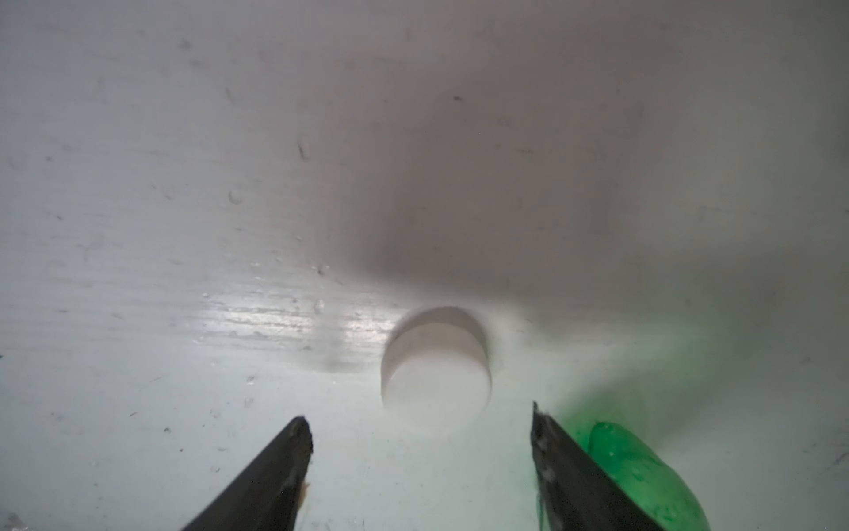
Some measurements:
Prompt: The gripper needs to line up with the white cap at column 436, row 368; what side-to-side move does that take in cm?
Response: 0.4 centimeters right

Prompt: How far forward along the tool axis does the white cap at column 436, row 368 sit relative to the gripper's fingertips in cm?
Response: approximately 1.6 centimeters

